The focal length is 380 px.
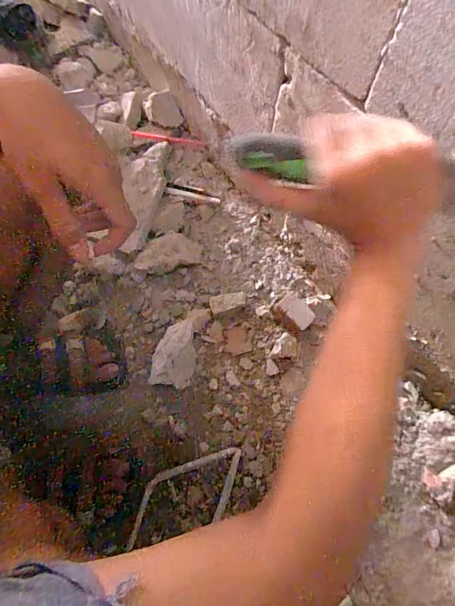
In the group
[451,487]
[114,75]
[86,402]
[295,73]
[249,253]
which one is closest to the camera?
[295,73]

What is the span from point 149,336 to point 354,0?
0.54 m

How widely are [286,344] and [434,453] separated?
0.28 m

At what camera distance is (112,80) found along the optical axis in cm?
88.0

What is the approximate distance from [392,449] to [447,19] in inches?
22.12

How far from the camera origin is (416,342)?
21.35 inches

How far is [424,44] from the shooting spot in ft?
1.01

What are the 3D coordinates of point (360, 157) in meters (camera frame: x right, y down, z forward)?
(0.089, -0.097, 0.254)

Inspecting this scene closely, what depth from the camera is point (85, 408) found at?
2.058 ft

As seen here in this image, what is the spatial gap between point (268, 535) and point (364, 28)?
2.194 feet

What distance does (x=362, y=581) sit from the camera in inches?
21.46

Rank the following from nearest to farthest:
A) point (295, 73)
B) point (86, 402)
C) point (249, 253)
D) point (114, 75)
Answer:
point (295, 73) → point (86, 402) → point (249, 253) → point (114, 75)

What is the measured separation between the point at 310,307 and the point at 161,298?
0.28 meters

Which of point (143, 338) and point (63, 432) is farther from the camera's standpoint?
point (143, 338)

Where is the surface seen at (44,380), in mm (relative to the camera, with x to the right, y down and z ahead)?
(-305, 128, 634)

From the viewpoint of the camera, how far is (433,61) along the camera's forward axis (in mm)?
311

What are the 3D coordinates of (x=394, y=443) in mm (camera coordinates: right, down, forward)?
(268, 225, 612)

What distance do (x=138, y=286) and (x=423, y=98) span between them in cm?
52.9

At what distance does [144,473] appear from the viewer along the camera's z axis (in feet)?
1.95

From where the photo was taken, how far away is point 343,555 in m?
0.57

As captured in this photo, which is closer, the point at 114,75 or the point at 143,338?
the point at 143,338

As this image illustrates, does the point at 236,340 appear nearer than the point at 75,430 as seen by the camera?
No

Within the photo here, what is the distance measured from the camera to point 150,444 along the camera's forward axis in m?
0.62
